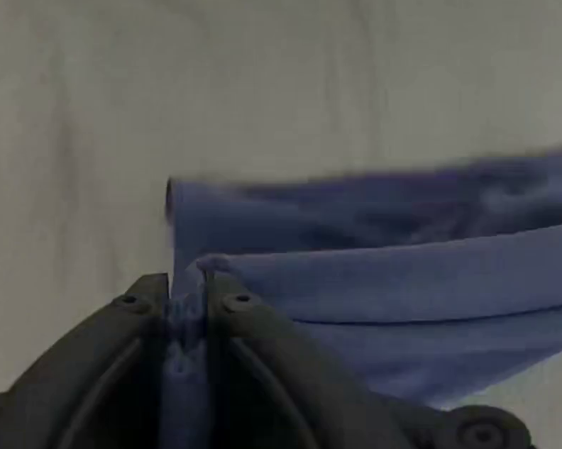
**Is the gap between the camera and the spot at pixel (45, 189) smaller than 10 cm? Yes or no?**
no

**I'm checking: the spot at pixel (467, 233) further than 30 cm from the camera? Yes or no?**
no

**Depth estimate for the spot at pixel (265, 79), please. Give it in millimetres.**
274 mm

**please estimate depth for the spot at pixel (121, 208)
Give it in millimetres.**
225 mm

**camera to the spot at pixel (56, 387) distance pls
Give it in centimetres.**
6.5 cm

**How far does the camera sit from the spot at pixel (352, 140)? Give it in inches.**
10.1 in

